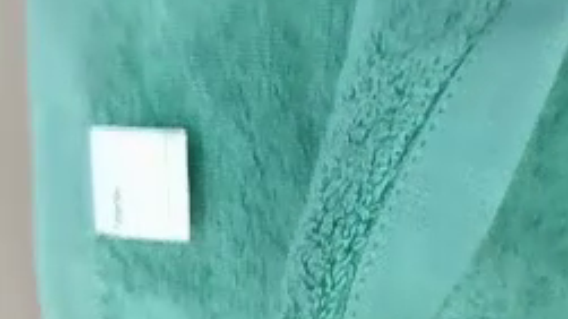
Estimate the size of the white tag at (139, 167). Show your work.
Physical size: about 3.4 cm
Edges: (139, 127), (139, 238)
Apparent size = 238 - 127 = 111 px
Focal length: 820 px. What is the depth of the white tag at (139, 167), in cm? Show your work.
Depth = focal length * physical size / apparent size = 820 * 3.4 / 111 = 25.1 cm
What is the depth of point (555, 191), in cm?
24.2
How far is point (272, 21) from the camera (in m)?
0.228
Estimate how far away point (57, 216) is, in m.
0.239
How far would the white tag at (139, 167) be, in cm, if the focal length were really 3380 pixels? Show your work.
Depth = focal length * physical size / apparent size = 3380 * 3.4 / 111 = 103.5 cm
